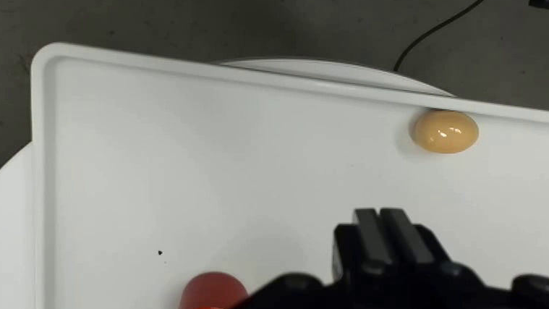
From the viewpoint of this photo, the spot at x=296, y=111 is 57.7 cm away.
The image puts the spot at x=126, y=299 at a depth of 65.6 cm.
From the look of it, the spot at x=227, y=37 is 137.3 cm from the camera.
